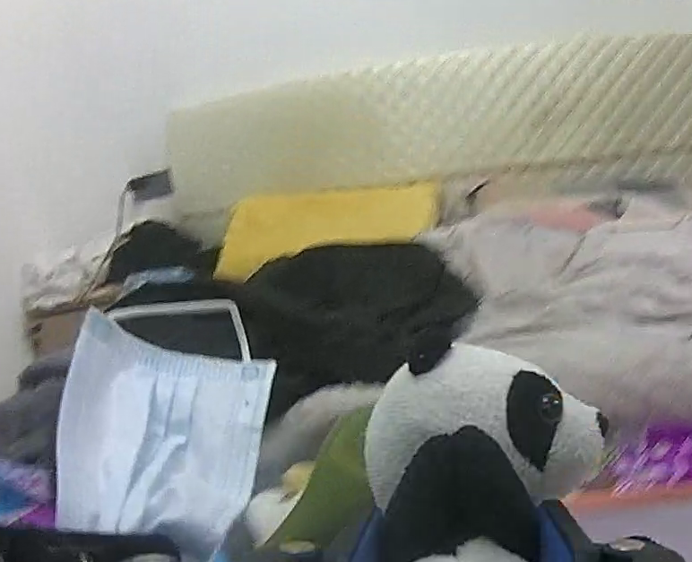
[INFO] depth order the point at (511,257) vs the point at (553,483) - farther: The point at (511,257).
[INFO] depth order the point at (124,526) vs the point at (138,239) - farther: The point at (138,239).
[INFO] the point at (22,271) distance from the point at (111,138): 0.59 m.
[INFO] the point at (289,51) depth: 2.10 m.
[INFO] depth reading for the point at (22,271): 2.01 m.
[INFO] the point at (111,138) camera range: 2.29 m.
[INFO] the point at (511,257)–the point at (553,483) distance: 1.08 m.
